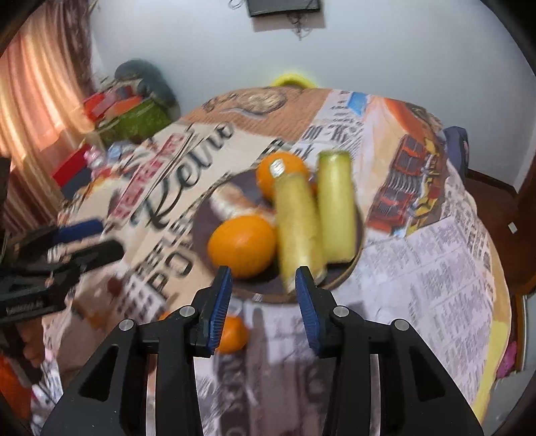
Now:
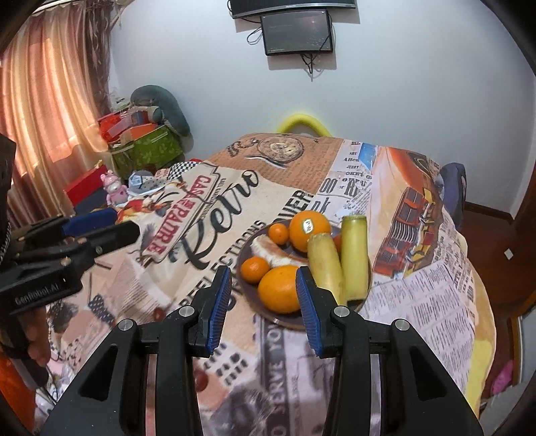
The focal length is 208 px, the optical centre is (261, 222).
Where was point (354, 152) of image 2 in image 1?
[343, 100]
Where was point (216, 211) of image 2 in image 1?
[183, 167]
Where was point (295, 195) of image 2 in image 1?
[273, 144]
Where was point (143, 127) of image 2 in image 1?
[127, 101]
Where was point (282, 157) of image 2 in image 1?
[261, 108]
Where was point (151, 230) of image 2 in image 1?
[117, 195]
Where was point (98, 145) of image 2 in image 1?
[84, 126]
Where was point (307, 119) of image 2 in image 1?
[296, 79]
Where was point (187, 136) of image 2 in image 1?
[174, 106]
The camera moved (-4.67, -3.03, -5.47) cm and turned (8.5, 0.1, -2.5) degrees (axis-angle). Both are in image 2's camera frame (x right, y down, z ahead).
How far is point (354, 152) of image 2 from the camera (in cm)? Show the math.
Same point in image 1: (343, 100)
Lens distortion: too large to triangulate
Estimated depth ≈ 51.3 cm
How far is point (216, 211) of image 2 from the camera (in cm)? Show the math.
Same point in image 1: (183, 167)
Lens distortion: too large to triangulate
Estimated depth ≈ 40.5 cm
